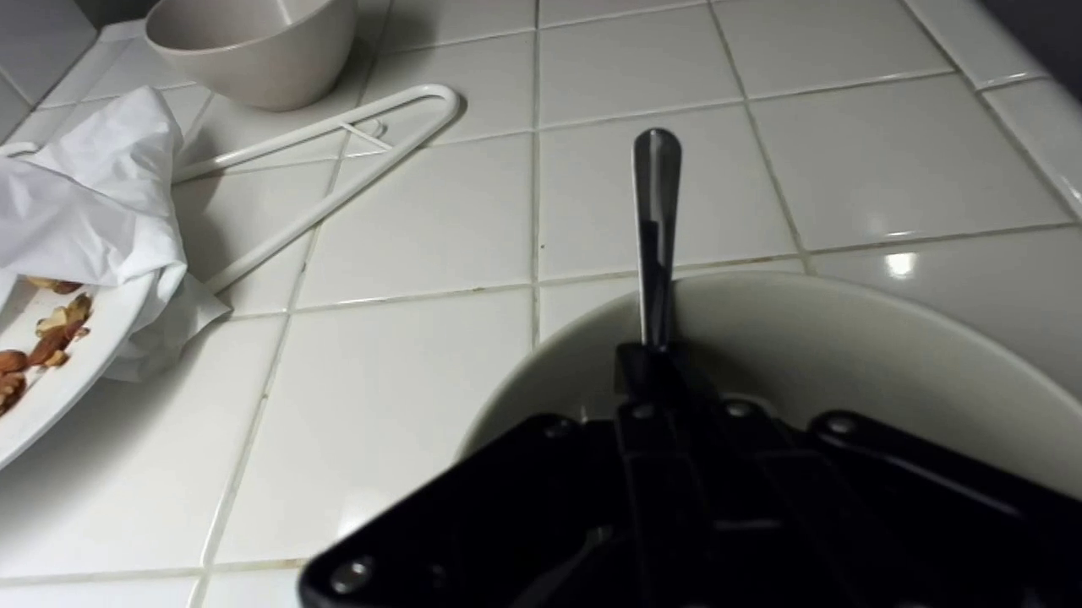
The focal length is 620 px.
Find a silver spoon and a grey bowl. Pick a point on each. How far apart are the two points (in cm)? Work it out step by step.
Silver spoon: at (659, 153), depth ≈ 16.4 cm
Grey bowl: at (260, 49), depth ≈ 32.8 cm
Gap across the image ≈ 20.5 cm
Depth gap = 32.8 - 16.4 = 16.4 cm
Straight-line distance = sqrt(gap across the image^2 + depth gap^2) = sqrt(20.5^2 + 16.4^2) = 26.3 cm
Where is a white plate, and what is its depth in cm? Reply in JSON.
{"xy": [62, 382], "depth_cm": 23.4}
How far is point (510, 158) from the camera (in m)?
0.325
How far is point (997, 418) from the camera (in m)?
0.143
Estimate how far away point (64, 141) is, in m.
0.324
